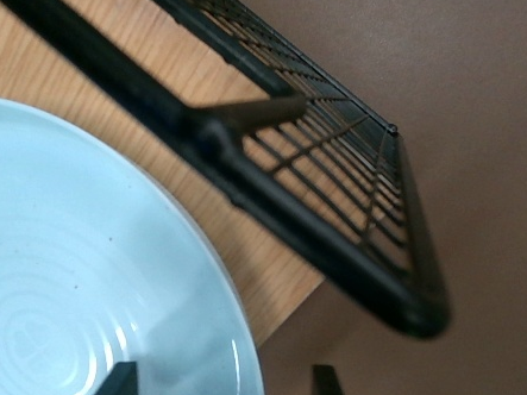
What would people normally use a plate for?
A plate is normally used for holding or serving food.
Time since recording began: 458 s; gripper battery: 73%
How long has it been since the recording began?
458 s
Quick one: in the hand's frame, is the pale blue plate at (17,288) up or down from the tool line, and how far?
0.035 m up
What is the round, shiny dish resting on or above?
A wooden surface
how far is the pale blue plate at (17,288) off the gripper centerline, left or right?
0.075 m left
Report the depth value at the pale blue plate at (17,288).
about 0.163 m
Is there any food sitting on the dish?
No
